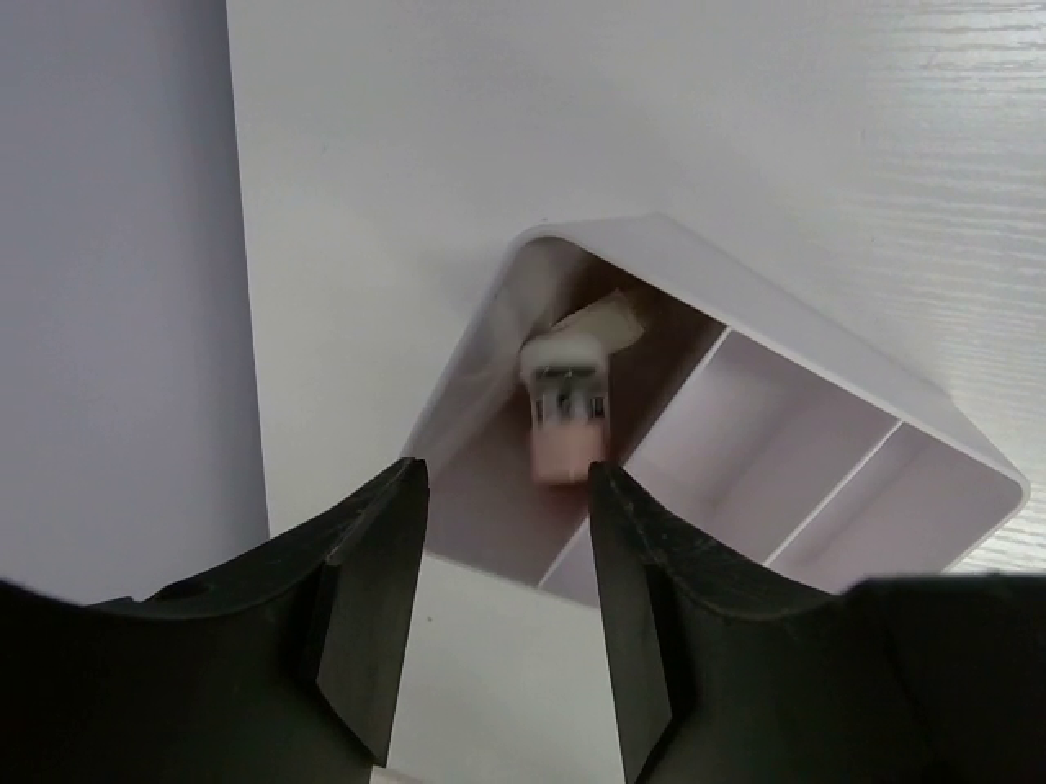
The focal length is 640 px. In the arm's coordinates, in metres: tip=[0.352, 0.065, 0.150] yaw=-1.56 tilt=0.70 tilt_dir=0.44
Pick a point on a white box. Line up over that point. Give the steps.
White box: pixel (478, 351)
Spot straight below the gripper: (618, 362)
Offset right in the image ≈ -0.011 m
Offset up in the image ≈ 0.026 m
Image right, in the arm's axes = (cos(yaw), sin(yaw)) = (cos(-1.56), sin(-1.56)) = (0.011, -1.000)
Image up, in the arm's axes = (-sin(yaw), cos(yaw)) = (1.000, 0.011)
Move = offset right × image right + offset up × image up = -0.011 × (0.011, -1.000) + 0.026 × (1.000, 0.011) = (0.026, 0.011) m
Goal = tip + move = (0.352, 0.065) + (0.026, 0.011) = (0.378, 0.076) m
Length of the move = √(0.026² + 0.011²) = 0.028 m
Lined up already (within 0.02 m)? 0.028 ≥ 0.02, so no
